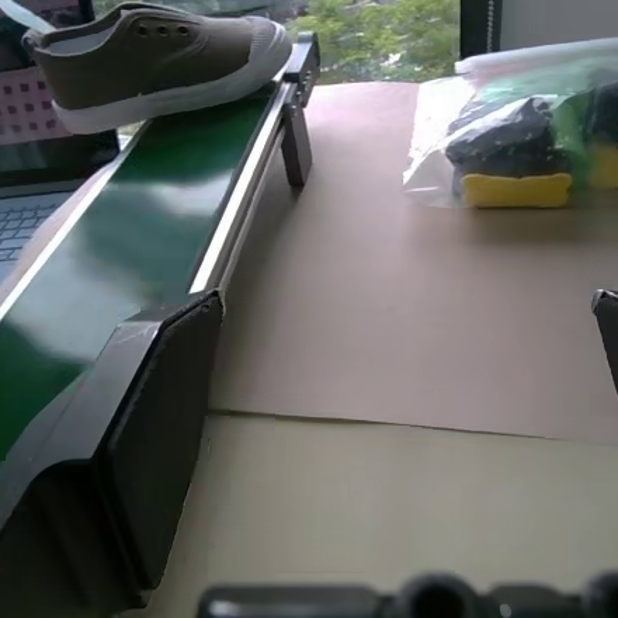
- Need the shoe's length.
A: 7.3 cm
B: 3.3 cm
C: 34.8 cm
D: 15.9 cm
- D
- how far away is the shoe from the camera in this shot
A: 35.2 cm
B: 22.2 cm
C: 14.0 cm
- A
